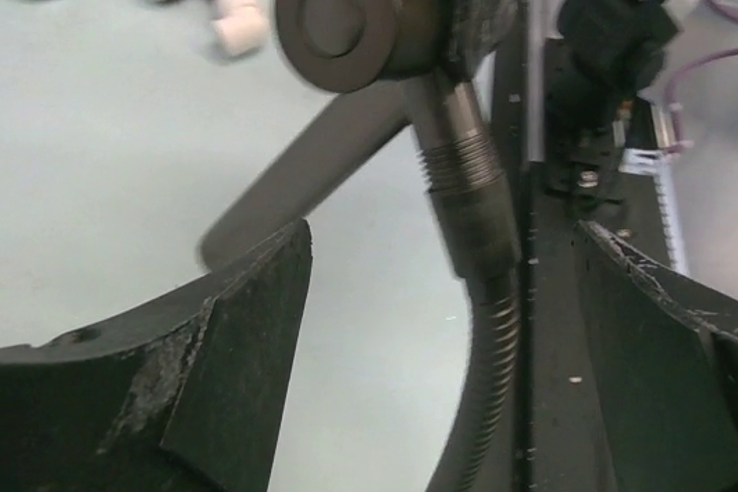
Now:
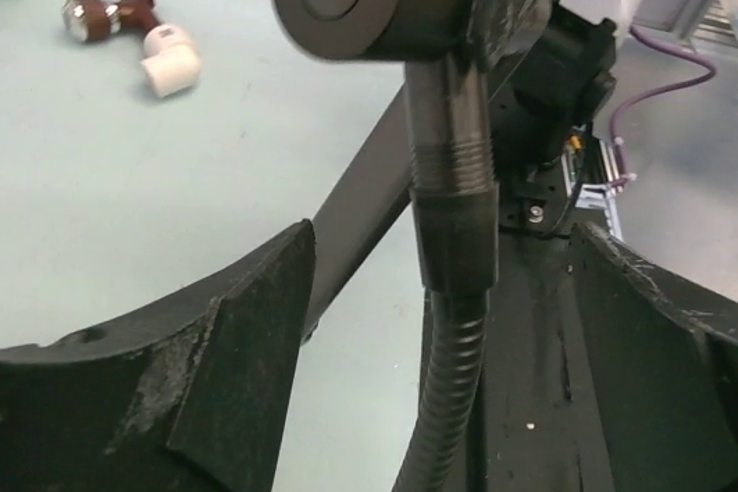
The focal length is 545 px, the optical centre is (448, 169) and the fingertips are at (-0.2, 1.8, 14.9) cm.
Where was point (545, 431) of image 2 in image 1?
[588, 385]
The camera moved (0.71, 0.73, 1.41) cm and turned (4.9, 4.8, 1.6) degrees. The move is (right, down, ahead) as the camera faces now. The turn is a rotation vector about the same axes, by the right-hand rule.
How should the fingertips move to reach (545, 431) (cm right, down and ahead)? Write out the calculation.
In image 1: (588, 385)
Lens distortion: small
With the camera's turn undone = (588, 385) rotated by (-4.9, -4.8, -1.6) degrees = (551, 433)
Shift in x = 551 - 545 = 6 px, too small to triangulate
Depth ≈ 34.4 cm
Right of the camera ≈ 6.2 cm
Down from the camera ≈ 16.7 cm
From the fingertips = (right, down, depth) - fingertips = (6.2, 16.7, 34.4) - (-0.2, 1.8, 14.9) = (6.4, 14.9, 19.5) cm
Between the fingers? no
